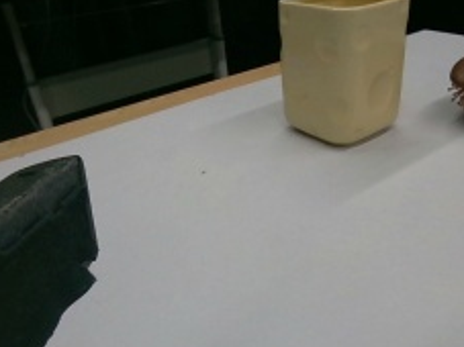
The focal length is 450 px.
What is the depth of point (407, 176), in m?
0.327
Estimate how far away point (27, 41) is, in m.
1.509
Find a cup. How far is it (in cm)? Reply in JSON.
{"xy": [344, 21], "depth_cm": 31.0}
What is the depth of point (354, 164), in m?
0.347
